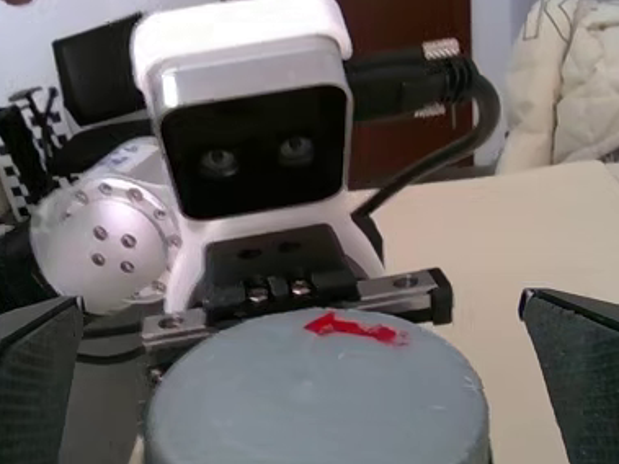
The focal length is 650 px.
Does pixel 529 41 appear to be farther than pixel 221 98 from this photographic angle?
Yes

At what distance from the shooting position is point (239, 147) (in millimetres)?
144

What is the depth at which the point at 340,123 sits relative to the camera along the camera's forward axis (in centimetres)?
14.5

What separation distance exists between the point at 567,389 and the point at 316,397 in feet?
0.118

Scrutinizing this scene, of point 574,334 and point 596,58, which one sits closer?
point 574,334

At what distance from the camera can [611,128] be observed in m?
1.112

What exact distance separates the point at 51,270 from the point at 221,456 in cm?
19.5

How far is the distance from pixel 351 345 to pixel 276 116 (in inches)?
2.40

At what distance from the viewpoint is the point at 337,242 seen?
0.533 feet

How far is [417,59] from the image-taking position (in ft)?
0.548

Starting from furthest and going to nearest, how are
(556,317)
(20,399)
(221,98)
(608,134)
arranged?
(608,134) > (221,98) > (556,317) > (20,399)

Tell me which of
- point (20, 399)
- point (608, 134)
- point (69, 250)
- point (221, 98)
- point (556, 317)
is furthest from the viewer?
point (608, 134)

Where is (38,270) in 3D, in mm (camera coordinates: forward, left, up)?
(254, 111, -16)

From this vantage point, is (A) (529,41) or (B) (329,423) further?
(A) (529,41)

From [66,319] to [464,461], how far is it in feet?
0.192

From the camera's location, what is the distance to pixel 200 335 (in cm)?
14.2

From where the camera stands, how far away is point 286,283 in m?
0.146

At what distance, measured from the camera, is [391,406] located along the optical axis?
8.5 cm

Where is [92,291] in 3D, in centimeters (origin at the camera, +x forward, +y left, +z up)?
(25.4, 8.8, -2.4)

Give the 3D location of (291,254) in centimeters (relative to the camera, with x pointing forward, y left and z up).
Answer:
(15.8, 0.5, -0.5)

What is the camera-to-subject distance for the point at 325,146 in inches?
5.91

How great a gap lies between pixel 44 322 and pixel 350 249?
0.333 feet
